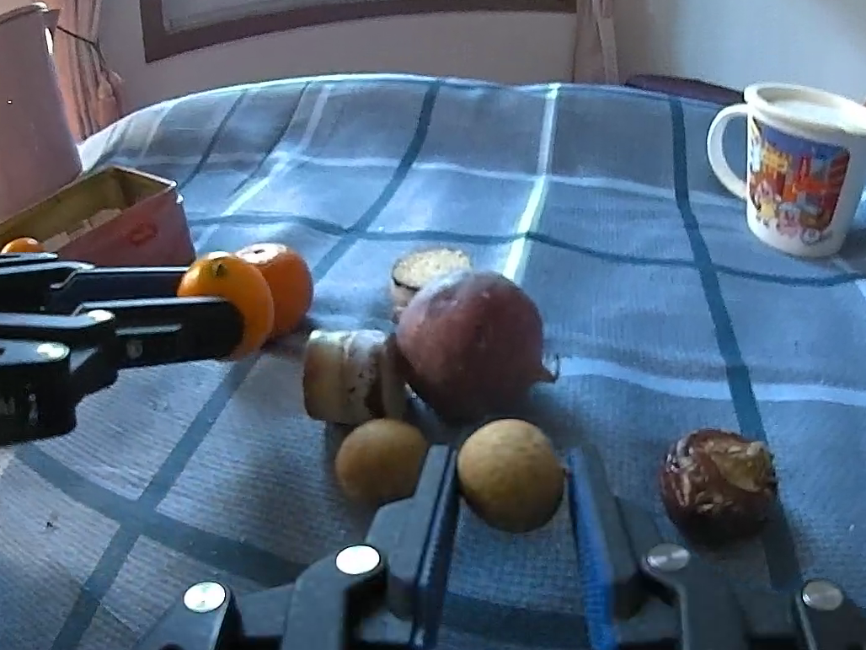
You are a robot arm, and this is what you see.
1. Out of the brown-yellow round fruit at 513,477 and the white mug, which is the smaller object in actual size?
brown-yellow round fruit
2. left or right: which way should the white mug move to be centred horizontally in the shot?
left
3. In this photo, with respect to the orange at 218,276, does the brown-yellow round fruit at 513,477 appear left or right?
right
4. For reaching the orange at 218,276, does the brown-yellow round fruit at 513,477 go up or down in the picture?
up
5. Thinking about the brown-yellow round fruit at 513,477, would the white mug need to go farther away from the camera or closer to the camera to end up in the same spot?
closer
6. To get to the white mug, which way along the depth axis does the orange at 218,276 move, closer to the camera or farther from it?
farther
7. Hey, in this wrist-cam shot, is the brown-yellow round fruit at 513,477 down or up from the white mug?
down
